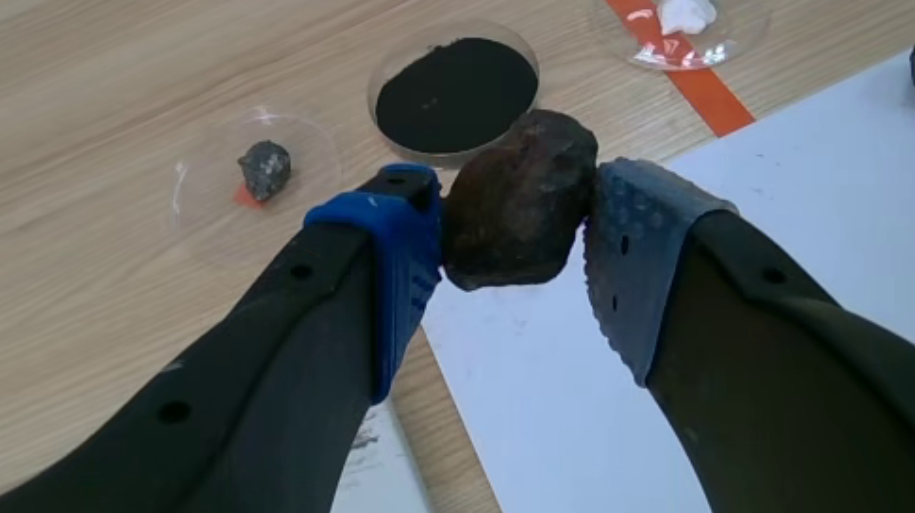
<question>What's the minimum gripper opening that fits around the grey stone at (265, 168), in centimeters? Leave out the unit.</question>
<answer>2.7</answer>
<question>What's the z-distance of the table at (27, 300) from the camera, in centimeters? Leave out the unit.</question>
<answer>37.0</answer>
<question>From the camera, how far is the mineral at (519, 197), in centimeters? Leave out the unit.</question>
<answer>14.3</answer>
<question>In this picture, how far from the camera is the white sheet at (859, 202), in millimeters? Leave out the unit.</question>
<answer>312</answer>
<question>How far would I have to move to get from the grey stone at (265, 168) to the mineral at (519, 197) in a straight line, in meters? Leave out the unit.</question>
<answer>0.243</answer>
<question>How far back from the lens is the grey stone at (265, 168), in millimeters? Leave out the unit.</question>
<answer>362</answer>
